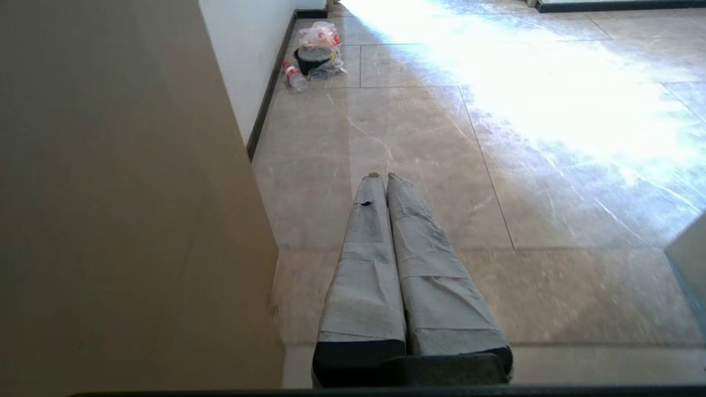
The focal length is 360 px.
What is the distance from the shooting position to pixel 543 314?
2.638ft

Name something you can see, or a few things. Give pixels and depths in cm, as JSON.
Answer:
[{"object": "bottle", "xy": [295, 78], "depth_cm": 148.4}]

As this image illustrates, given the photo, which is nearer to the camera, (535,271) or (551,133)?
(535,271)

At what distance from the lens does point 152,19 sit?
32.6cm

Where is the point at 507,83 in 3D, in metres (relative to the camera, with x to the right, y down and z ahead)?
(0.641, -0.501, 1.486)

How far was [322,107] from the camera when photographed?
4.613ft

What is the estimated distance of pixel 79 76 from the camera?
0.767 feet

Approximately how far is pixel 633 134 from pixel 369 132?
0.918 metres

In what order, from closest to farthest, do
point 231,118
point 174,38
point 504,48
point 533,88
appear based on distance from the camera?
point 174,38
point 231,118
point 533,88
point 504,48

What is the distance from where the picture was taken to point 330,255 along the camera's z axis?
930 millimetres

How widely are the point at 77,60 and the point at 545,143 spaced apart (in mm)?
1296

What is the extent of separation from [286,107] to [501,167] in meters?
0.827

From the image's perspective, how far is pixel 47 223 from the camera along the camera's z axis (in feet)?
0.678

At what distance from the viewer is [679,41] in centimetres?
170.8

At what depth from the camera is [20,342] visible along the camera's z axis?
0.189 metres

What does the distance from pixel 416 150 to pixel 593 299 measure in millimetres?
651

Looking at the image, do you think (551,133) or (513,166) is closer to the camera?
(513,166)

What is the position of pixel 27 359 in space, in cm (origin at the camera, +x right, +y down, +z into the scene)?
(-17.5, 8.4, 19.3)
